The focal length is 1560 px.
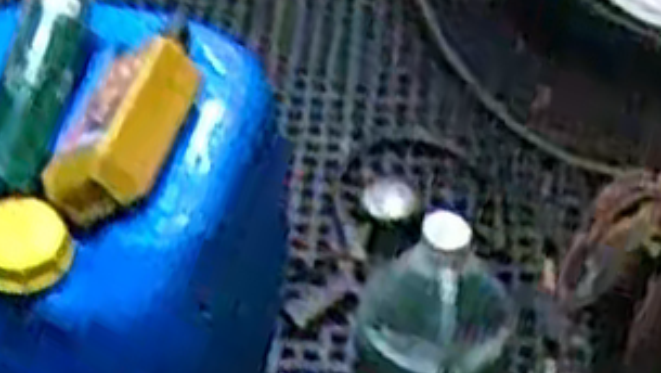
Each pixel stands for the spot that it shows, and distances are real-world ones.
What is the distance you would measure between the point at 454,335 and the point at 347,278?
0.30m

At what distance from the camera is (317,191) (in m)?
1.74

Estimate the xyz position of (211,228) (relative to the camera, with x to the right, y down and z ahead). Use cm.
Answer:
(-9.2, 3.3, 120.7)

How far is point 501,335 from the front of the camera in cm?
138.0

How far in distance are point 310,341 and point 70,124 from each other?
0.48 meters

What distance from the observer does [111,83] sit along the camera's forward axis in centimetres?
123.3

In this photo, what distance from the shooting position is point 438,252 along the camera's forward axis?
1339mm

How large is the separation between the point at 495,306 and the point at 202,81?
34.7 cm

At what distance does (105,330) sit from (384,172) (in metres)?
0.62

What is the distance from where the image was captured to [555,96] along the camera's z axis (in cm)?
204.3

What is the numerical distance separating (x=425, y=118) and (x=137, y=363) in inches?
26.47

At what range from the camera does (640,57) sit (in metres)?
1.98

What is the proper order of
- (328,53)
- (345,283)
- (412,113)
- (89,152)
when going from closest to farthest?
(89,152) < (345,283) < (412,113) < (328,53)

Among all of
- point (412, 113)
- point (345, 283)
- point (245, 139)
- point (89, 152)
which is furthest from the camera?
point (412, 113)

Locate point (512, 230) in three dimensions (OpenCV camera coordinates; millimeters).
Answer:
(203, 49, 1739)

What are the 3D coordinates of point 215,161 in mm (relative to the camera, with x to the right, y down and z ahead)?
(-91, -20, 1243)

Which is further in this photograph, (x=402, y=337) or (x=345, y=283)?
(x=345, y=283)

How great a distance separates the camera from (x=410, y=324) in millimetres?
1353

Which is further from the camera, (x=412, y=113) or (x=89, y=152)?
(x=412, y=113)

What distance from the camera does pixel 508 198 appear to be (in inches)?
69.20

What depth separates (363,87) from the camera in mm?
1871

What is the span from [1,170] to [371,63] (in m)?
0.78

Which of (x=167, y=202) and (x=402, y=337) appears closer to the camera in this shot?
(x=167, y=202)
